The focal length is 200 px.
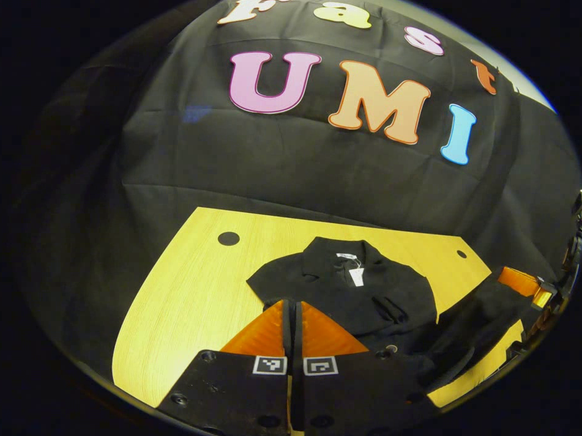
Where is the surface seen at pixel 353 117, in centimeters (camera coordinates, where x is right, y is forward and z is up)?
(18.3, 48.2, 34.1)

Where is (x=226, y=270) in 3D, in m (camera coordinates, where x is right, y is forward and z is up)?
(-0.116, 0.322, -0.106)

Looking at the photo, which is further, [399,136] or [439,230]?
[439,230]

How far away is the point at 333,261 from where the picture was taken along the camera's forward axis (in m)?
0.387

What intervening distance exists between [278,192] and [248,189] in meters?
0.099

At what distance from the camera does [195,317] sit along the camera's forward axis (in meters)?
0.223

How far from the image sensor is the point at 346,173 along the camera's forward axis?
0.585 m

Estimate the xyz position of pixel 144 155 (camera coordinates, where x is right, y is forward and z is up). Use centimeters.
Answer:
(-52.7, 51.5, 25.6)

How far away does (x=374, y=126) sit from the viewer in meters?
0.494

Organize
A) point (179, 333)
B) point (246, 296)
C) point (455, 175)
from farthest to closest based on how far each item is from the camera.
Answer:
point (455, 175)
point (246, 296)
point (179, 333)

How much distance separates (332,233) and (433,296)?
1.034 ft

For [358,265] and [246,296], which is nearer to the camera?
[246,296]

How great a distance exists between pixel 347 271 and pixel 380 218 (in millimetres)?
393

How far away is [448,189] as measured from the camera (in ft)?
1.900

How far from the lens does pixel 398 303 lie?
0.267 meters

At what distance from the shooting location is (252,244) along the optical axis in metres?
0.403

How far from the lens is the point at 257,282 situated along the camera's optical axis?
30.3cm

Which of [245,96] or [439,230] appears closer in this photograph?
[245,96]

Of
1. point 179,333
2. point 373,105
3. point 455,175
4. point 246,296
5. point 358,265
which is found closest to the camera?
point 179,333

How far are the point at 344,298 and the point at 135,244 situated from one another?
2.733ft

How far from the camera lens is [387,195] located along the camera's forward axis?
0.618 m

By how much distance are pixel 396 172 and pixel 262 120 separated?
0.468m
